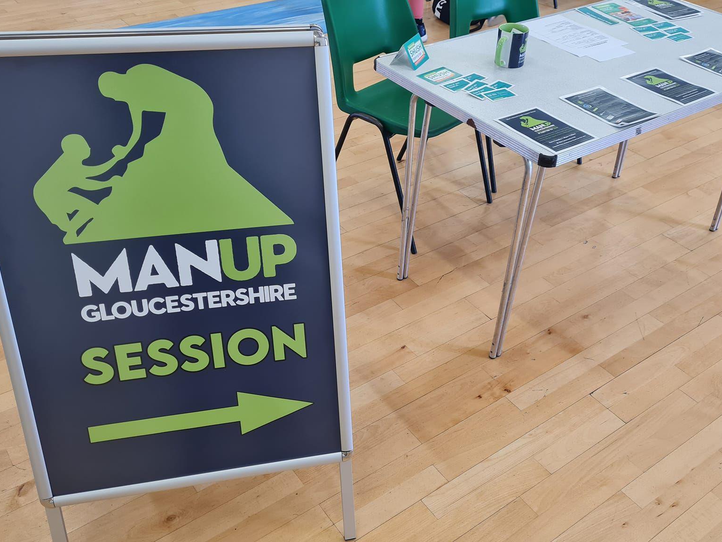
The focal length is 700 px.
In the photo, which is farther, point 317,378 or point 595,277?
point 595,277

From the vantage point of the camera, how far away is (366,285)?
8.49 feet

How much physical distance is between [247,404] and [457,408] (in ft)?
2.73

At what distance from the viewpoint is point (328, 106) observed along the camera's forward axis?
123cm

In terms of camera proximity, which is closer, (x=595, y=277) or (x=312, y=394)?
(x=312, y=394)

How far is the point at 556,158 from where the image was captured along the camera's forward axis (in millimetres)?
1766

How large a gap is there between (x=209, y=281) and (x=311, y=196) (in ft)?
0.83

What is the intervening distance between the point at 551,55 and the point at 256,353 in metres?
1.57

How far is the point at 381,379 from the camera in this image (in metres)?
2.22

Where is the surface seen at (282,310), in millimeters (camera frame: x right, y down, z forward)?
(-156, 79, 1414)

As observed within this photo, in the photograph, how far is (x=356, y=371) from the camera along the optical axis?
2255mm

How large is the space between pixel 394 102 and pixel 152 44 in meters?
1.67

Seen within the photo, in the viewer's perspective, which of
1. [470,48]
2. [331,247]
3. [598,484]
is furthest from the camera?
[470,48]

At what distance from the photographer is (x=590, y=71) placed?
7.48 feet

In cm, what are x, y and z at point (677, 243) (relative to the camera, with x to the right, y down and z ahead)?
(129, -11, 279)

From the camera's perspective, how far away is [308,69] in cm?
121

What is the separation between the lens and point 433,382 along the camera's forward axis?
7.25ft

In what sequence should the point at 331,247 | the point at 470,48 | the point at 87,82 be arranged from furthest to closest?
the point at 470,48
the point at 331,247
the point at 87,82

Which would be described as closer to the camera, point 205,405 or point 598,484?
point 205,405

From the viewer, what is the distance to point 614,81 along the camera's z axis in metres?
2.21

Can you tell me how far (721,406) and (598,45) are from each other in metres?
1.30

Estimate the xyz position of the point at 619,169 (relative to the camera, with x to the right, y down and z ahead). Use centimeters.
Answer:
(120, -47, 319)

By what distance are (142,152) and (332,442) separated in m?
0.77
